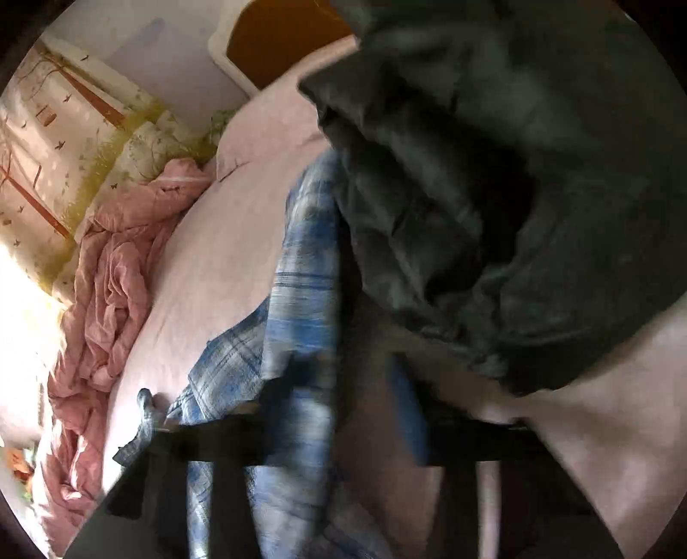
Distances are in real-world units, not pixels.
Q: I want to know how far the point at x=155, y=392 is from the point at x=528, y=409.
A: The straight-line distance between the point at x=155, y=392 and the point at x=528, y=409 is 0.414 m.
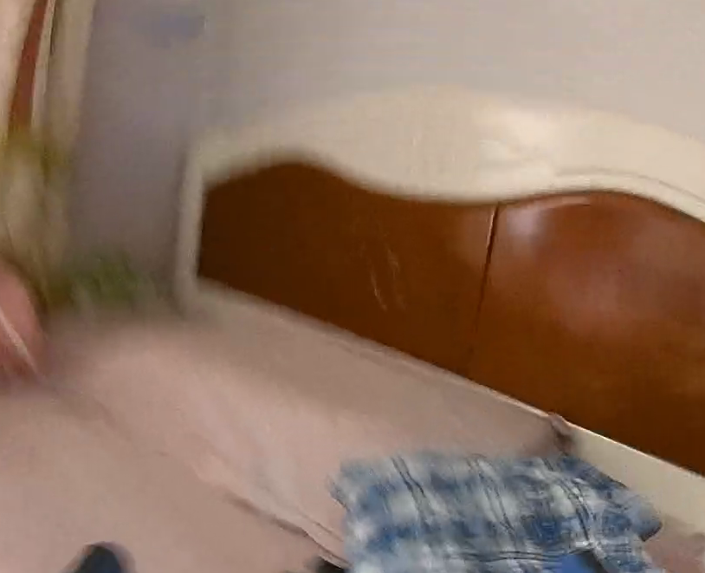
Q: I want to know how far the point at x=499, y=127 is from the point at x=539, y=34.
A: The straight-line distance between the point at x=499, y=127 and the point at x=539, y=34 is 0.197 m.
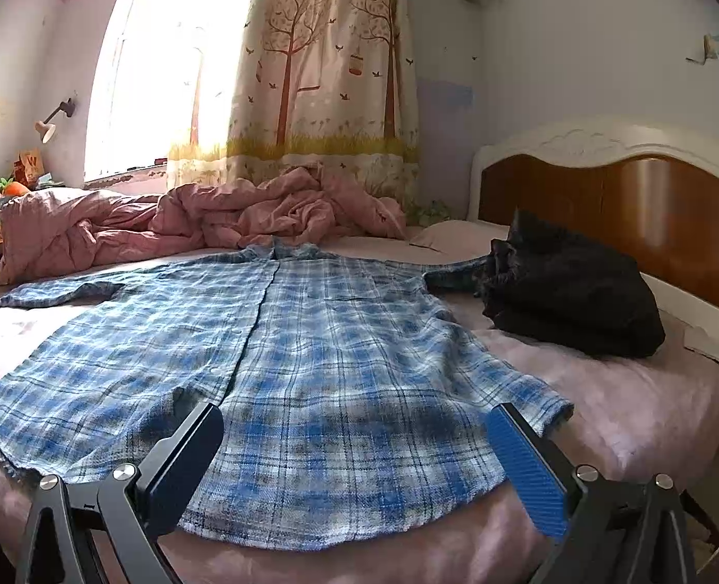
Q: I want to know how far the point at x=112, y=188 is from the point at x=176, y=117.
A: The straight-line distance between the point at x=112, y=188 and the point at x=176, y=117 is 0.568 m.
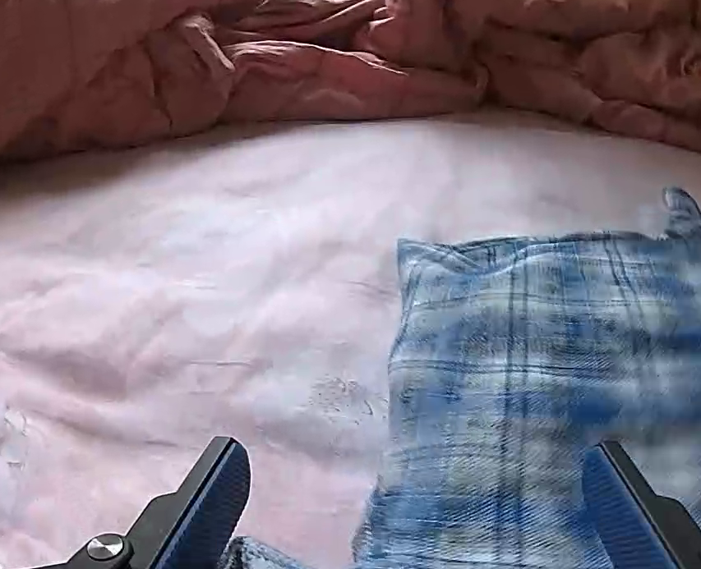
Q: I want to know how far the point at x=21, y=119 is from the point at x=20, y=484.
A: The straight-line distance between the point at x=21, y=119 and the point at x=20, y=484 is 0.478 m.
